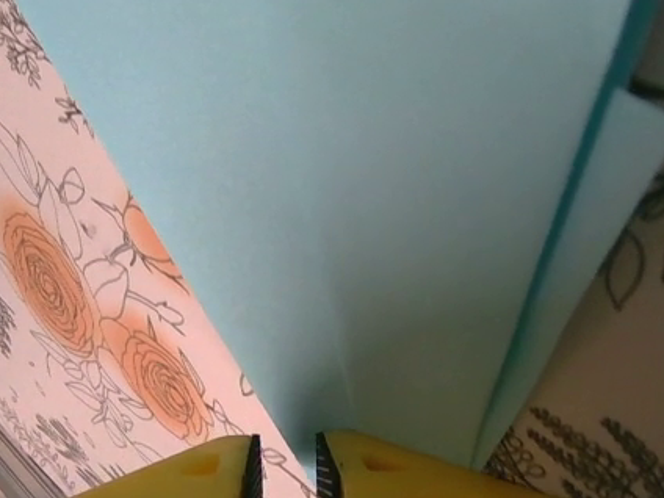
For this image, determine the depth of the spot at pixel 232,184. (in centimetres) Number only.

7.9

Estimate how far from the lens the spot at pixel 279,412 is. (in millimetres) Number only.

95

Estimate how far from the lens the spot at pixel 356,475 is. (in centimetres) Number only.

7.6

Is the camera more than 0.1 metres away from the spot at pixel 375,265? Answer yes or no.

no

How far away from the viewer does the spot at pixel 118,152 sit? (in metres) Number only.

0.090

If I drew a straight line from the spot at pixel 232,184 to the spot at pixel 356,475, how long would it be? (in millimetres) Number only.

39

